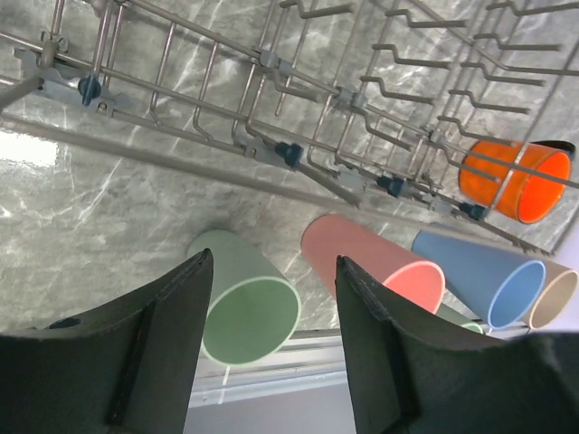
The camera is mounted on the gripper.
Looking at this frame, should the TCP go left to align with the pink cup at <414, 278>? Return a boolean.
false

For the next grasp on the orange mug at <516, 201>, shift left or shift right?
right

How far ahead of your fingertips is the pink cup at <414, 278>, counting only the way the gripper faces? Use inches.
3in

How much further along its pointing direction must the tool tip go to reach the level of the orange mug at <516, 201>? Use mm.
181mm

